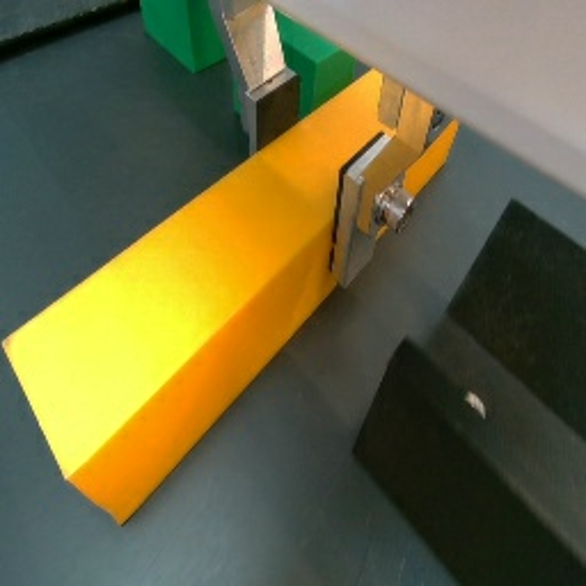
(1) Locate the long smooth yellow-orange bar and estimate the distance from the camera (cm).
Solution: (198, 314), 10cm
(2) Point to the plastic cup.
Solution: I don't see a plastic cup.
